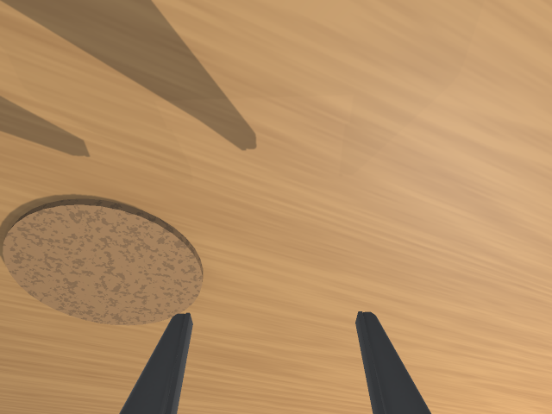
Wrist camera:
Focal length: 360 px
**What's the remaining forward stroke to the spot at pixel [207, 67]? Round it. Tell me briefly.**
0.05 metres ahead.

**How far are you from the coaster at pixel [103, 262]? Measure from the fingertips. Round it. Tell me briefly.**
Around 0.10 metres to the coaster.

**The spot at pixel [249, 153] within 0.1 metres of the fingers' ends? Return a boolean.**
true

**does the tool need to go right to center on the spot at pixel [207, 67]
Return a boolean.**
false

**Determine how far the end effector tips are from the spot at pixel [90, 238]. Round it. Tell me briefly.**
Estimated at 0.10 metres.

